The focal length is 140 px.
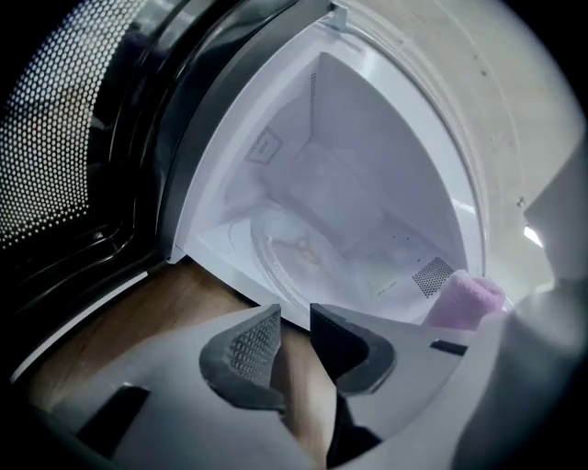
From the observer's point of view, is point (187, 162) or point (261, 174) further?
point (261, 174)

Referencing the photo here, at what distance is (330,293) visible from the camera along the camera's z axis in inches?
8.01

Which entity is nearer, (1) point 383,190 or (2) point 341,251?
(1) point 383,190

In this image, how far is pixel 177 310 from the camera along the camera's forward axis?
10.0cm

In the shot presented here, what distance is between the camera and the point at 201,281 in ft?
0.45

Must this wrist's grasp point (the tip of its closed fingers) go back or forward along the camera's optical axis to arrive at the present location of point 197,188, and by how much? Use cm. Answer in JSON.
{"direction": "back", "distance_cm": 2.2}

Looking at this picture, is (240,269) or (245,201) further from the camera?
(245,201)

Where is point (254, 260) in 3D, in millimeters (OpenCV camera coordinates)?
(-43, 26, 151)

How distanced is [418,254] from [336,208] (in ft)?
0.71

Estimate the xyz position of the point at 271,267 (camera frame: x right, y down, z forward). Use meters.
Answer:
(-0.026, 0.036, 0.161)

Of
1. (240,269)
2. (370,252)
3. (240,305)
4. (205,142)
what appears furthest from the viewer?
(370,252)

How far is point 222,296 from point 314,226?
0.29 metres

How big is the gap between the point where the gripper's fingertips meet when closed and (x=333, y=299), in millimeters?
107

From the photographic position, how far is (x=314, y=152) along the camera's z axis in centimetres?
29.1

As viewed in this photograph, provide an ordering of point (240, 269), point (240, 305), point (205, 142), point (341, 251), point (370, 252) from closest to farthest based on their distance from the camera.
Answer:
point (205, 142), point (240, 269), point (240, 305), point (370, 252), point (341, 251)

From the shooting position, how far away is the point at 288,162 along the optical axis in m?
0.30

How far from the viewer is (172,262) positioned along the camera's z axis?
112 mm

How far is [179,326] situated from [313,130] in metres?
0.36

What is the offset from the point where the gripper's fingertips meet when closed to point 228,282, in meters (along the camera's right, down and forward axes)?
(-0.078, -0.005, 0.027)

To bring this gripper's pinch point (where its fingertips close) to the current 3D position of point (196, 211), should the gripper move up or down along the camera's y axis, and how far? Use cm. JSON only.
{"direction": "up", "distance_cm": 7.5}

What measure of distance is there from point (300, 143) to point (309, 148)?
0.03m

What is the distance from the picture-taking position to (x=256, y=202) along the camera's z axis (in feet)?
0.87

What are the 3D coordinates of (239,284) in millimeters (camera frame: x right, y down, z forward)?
(-57, 49, 136)

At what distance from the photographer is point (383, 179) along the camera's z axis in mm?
238

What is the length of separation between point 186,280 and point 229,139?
0.14m

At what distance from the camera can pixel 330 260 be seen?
299 mm

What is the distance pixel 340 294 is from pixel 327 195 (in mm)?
239
